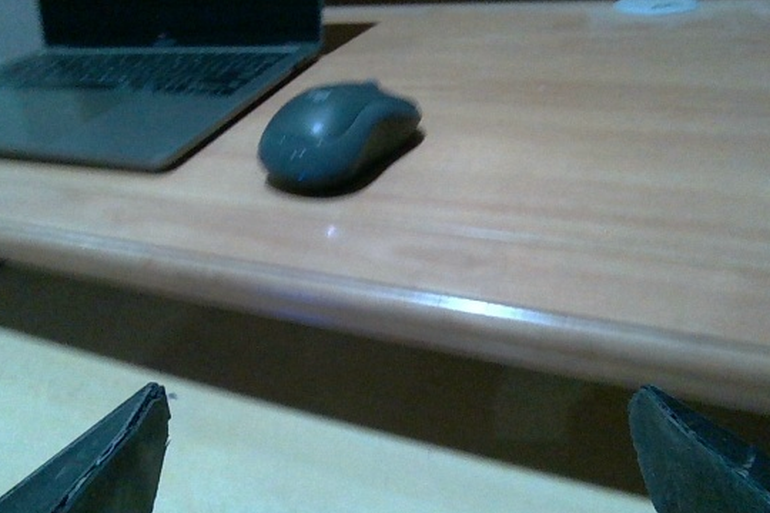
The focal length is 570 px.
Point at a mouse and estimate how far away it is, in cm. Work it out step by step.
Position in the image: (337, 130)
Edges: (305, 90), (364, 173)
Apparent span = sqrt((364 - 305)**2 + (173 - 90)**2) = 102 px
Actual span ~ 5.2 cm
Depth = focal length * actual span / apparent span = 570 * 5.2 / 102 = 29.1 cm
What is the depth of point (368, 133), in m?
0.287
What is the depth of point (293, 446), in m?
0.267
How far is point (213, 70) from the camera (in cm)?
44.6
